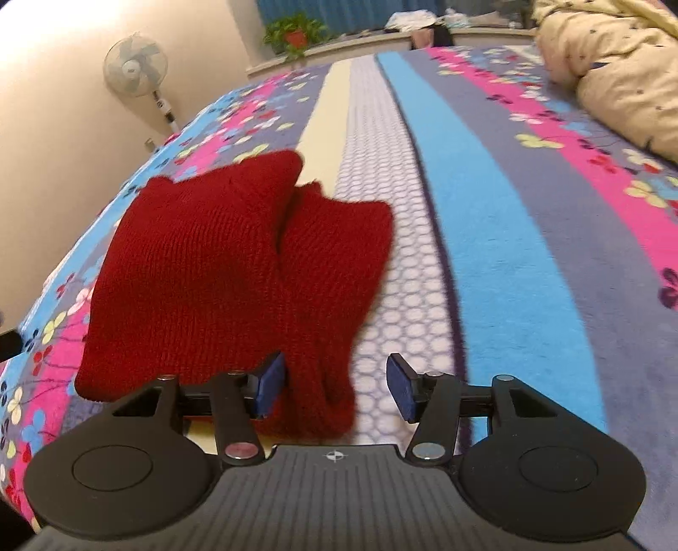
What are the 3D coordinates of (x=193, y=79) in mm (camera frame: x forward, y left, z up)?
(1615, 931, 1343)

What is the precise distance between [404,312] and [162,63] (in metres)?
2.047

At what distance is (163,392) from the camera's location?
0.256ft

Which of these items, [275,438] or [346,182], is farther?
[346,182]

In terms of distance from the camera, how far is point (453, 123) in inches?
18.67

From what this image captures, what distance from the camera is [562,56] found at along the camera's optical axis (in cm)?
40.5

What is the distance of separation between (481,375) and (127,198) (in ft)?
2.672

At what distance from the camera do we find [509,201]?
299mm

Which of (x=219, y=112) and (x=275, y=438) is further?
(x=219, y=112)

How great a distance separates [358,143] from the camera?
0.484 metres

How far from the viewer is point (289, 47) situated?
157.0 centimetres

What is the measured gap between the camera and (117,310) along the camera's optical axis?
23.4 cm

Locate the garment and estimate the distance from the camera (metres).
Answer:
[220, 271], 0.210 metres

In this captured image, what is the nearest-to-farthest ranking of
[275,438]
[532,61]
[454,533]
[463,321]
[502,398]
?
[454,533]
[502,398]
[275,438]
[463,321]
[532,61]

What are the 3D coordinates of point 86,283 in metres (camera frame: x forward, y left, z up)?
(0.423, 0.428, 0.001)

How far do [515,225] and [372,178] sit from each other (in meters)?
0.191

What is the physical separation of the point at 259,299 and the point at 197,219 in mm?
98

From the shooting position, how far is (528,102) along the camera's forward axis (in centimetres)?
51.5
